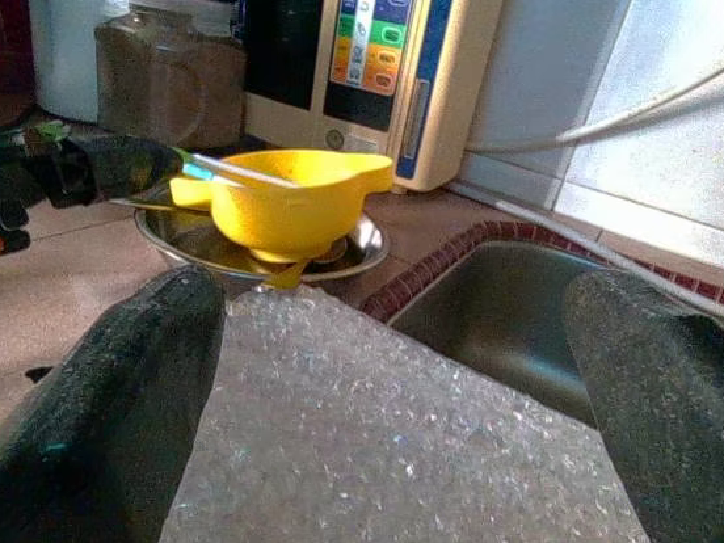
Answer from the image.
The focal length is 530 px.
Query: Does the surface at column 391, row 471 sit beyond the 10 cm mark from the camera?
Result: Yes
Query: How much further away from here is the surface at column 593, row 232 than the surface at column 607, row 324, in centimeters?
Result: 46.2
Query: Now find how far the surface at column 171, row 108 is from the surface at column 325, row 138. Give it in centimeters.
Result: 14.2
Query: How far does the camera sit from the surface at column 144, row 428, in centimeters?
Result: 6.6
